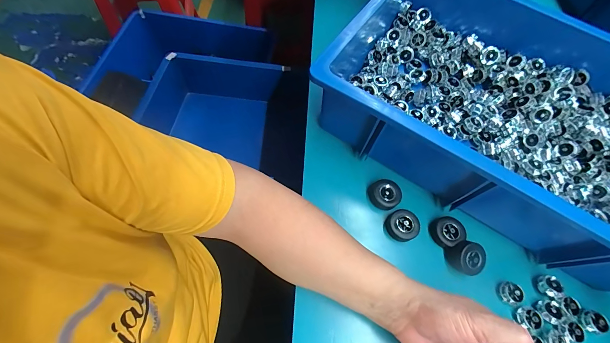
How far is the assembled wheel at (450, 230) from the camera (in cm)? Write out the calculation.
Edge pixels: (429, 231), (466, 231)
Physical span ≈ 4.5 cm
Span in pixels = 466 − 429 = 37 px
Focal length ≈ 280 px
Depth = focal length × physical span / span in pixels = 280 × 4.5 / 37 = 34.1 cm
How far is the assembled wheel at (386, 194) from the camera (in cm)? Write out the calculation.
Edge pixels: (367, 194), (402, 194)
Physical span ≈ 4.5 cm
Span in pixels = 402 − 367 = 35 px
Depth = focal length × physical span / span in pixels = 280 × 4.5 / 35 = 36.0 cm
